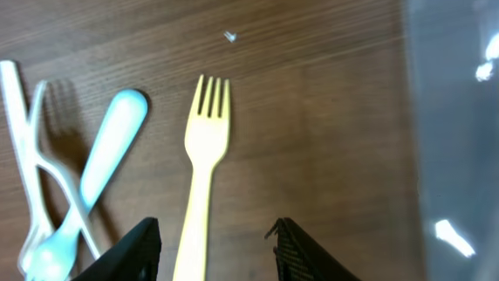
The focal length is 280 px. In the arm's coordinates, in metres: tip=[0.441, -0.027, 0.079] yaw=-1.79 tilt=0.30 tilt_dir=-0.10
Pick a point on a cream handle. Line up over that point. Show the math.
Cream handle: pixel (189, 272)
Spot straight below the gripper: (224, 159)
Gap right in the image ≈ -0.024 m
Gap up in the image ≈ -0.081 m
Image right, in the arm's axes = (cos(yaw), sin(yaw)) = (cos(-1.79), sin(-1.79)) = (-0.217, -0.976)
Image up, in the arm's axes = (-sin(yaw), cos(yaw)) = (0.976, -0.217)
Move = gap right × image right + gap up × image up = -0.024 × (-0.217, -0.976) + (-0.081) × (0.976, -0.217) = (-0.074, 0.041) m
Target = tip + move = (0.441, -0.027) + (-0.074, 0.041) = (0.367, 0.014) m
Distance to move = √((-0.074)² + 0.041²) = 0.085 m
Lined up before the move (within 0.02 m)? 0.085 ≥ 0.02, so no
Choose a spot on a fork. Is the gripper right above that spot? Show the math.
Fork: pixel (207, 133)
Spot straight below the gripper: (224, 159)
Gap right in the image ≈ -0.011 m
Gap up in the image ≈ 0.019 m
Image right, in the arm's axes = (cos(yaw), sin(yaw)) = (cos(-1.79), sin(-1.79)) = (-0.217, -0.976)
Image up, in the arm's axes = (-sin(yaw), cos(yaw)) = (0.976, -0.217)
Move = gap right × image right + gap up × image up = -0.011 × (-0.217, -0.976) + 0.019 × (0.976, -0.217) = (0.021, 0.007) m
Target = tip + move = (0.441, -0.027) + (0.021, 0.007) = (0.462, -0.020) m
Distance to move = √(0.021² + 0.007²) = 0.022 m
Lined up (within 0.02 m)? 0.022 ≥ 0.02, so no
